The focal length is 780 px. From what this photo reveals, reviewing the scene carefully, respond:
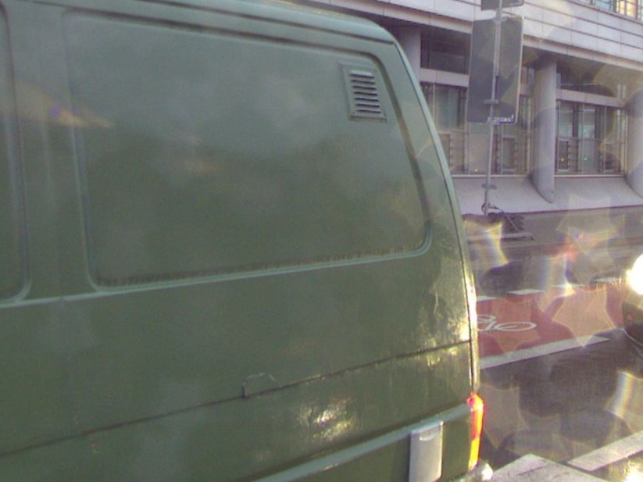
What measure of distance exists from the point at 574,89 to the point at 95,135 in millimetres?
23212

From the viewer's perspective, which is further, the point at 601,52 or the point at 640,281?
the point at 601,52

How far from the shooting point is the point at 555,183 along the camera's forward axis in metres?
21.3

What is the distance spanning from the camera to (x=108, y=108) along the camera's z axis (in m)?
1.53

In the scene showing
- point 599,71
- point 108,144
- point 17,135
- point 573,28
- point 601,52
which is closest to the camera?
point 17,135

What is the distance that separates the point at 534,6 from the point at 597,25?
3.30 meters

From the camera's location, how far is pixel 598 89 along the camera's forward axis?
24340 mm

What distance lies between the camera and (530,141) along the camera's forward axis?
71.3ft

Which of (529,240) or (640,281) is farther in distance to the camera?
(529,240)

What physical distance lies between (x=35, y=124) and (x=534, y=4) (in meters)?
19.4

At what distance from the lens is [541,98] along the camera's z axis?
69.2 feet

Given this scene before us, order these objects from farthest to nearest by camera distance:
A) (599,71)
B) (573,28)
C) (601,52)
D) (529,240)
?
(599,71) > (601,52) > (573,28) > (529,240)

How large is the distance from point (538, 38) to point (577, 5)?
1.99 metres

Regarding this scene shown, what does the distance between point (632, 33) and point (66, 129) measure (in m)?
24.5

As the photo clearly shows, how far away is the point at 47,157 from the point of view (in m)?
1.25

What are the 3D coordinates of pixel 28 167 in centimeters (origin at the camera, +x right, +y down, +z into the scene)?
(-47, -11, 124)

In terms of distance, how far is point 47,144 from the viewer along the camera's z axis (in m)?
1.26

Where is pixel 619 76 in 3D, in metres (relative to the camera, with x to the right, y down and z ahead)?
(9.89, -5.28, 25.38)

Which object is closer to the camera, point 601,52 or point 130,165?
point 130,165

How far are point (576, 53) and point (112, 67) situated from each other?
21644 mm

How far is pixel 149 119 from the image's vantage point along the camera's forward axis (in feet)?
4.60

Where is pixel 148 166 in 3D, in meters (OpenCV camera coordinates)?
(-0.30, -0.13, 1.35)

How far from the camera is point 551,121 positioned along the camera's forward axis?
21.0 m
